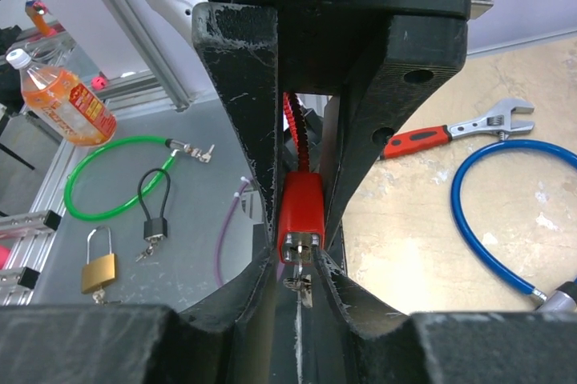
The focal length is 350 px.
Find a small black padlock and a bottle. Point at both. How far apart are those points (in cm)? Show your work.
Small black padlock: at (155, 212), depth ≈ 57.6 cm
Bottle: at (62, 96), depth ≈ 60.9 cm
Gap in the image plane ≈ 27.1 cm
Depth gap = 60.9 - 57.6 = 3.3 cm
Straight-line distance = sqrt(gap in the image plane^2 + depth gap^2) = sqrt(27.1^2 + 3.3^2) = 27.3 cm
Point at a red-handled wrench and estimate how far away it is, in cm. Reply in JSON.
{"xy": [455, 133], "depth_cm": 51.2}
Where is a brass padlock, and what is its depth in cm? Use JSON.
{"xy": [98, 267], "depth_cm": 53.1}
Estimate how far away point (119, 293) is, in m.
0.515
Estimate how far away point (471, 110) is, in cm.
54.1
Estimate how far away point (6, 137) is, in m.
2.416
